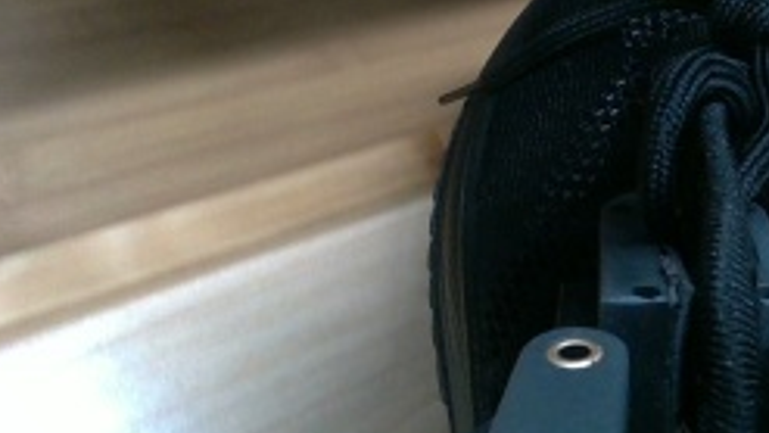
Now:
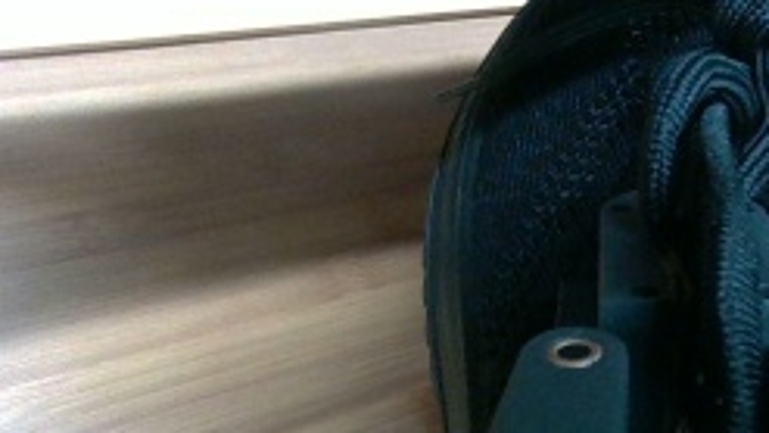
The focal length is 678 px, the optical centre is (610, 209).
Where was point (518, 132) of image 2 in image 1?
moved
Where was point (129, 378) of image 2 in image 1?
[156, 133]
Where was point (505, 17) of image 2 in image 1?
out of view
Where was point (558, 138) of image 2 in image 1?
moved
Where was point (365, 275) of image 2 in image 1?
[359, 52]
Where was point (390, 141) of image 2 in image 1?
out of view
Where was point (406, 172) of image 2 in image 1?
out of view
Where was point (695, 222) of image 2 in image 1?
on the gripper
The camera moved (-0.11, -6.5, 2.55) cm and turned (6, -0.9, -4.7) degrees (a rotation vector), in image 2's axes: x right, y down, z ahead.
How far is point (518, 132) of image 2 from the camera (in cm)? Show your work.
In image 1: it moved, so can't triangulate
Estimated depth ~ 13.3 cm
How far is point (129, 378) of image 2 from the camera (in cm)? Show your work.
In image 1: (156, 133)
Lens distortion: small
With the camera's turn undone = (156, 133) rotated by (-6, 0.9, 4.7) degrees = (180, 169)
Shift in y = 169 - 378 = -209 px
Pixels from centre = 169 - 209 = -40 px
Depth = (focal length * move down - pixels from centre * move ahead) / shift = (678 * (-6.5) - (-40) * 2.55) / (-209) = (-4407 - (-102)) / (-209) = -4305 / (-209) = 20.6 cm
